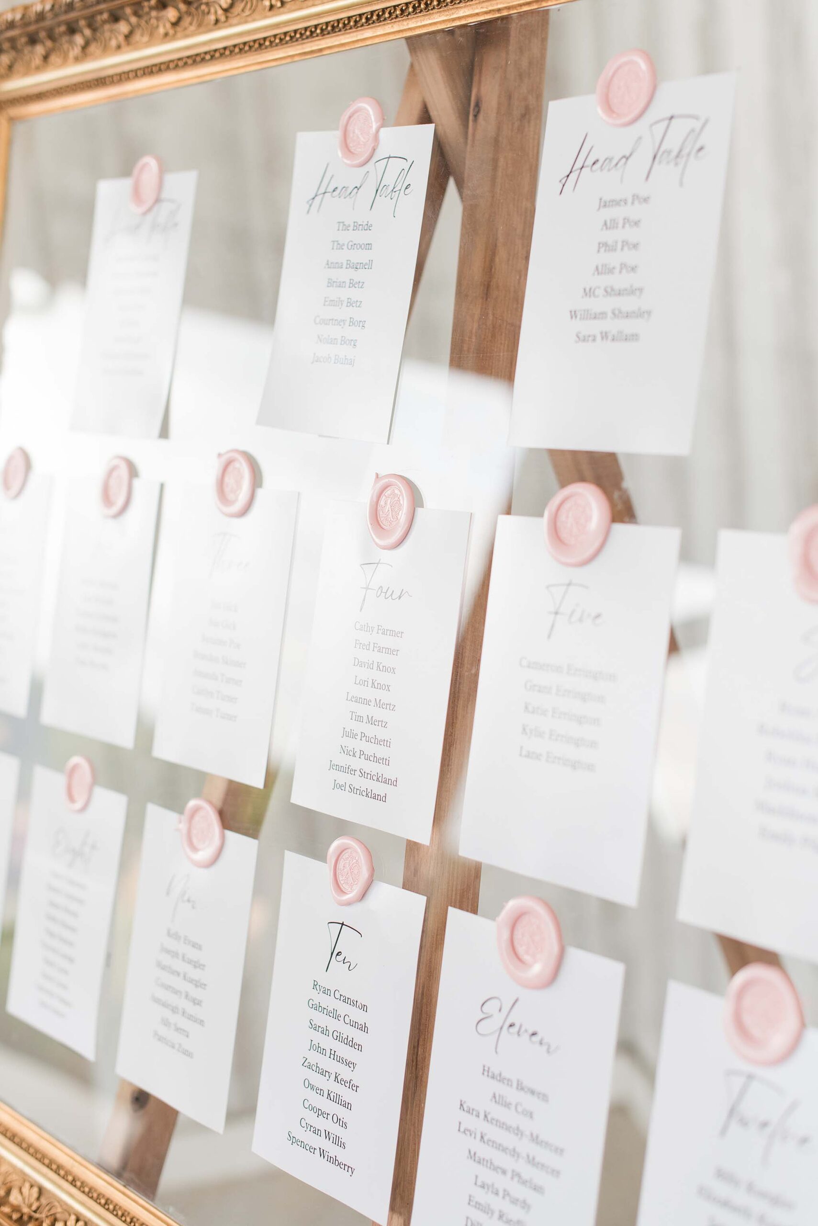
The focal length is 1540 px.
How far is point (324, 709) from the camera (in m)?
0.644
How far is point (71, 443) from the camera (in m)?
0.775
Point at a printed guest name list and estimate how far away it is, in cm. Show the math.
Position in the image: (621, 272)
Edge pixels: (588, 449), (661, 85)
Apparent span = √((661 - 588)² + (449 - 85)²) = 371 px
True span ≈ 13.5 cm
Distance from the camera = focal length · true span / apparent span = 1540 · 13.5 / 371 = 56.0 cm
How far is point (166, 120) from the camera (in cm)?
73.2
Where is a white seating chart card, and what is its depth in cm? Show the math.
Position in the image: (571, 708)
Edge pixels: (553, 880), (615, 524)
Apparent span = √((615 - 553)² + (880 - 524)²) = 361 px
True span ≈ 13.2 cm
Distance from the camera = focal length · true span / apparent span = 1540 · 13.2 / 361 = 56.3 cm
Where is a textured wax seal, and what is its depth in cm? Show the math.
Position in the image: (762, 1014)
Edge pixels: (757, 962), (768, 1063)
Apparent span = √((768 - 757)² + (1063 - 962)²) = 102 px
True span ≈ 3.4 cm
Distance from the camera = focal length · true span / apparent span = 1540 · 3.4 / 102 = 51.3 cm
